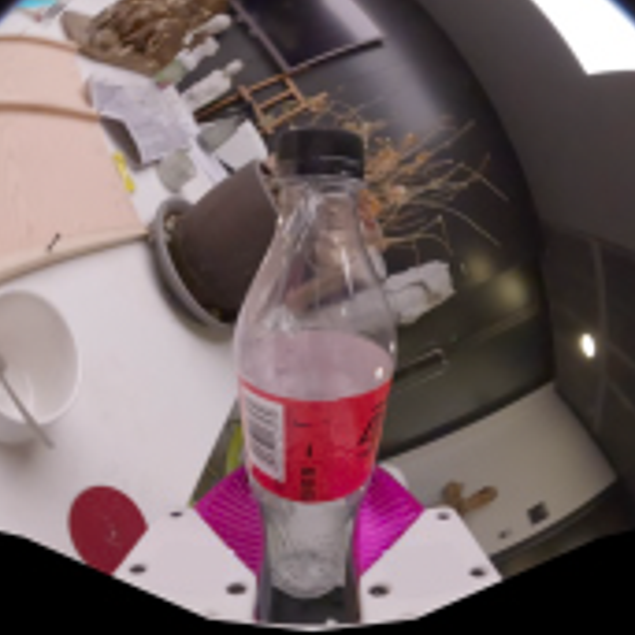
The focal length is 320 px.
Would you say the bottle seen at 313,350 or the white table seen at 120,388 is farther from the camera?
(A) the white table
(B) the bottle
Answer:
(A) the white table
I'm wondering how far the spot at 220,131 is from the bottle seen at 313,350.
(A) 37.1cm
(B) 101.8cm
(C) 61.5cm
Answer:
(B) 101.8cm
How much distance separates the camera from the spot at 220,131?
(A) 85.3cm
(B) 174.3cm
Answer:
(A) 85.3cm
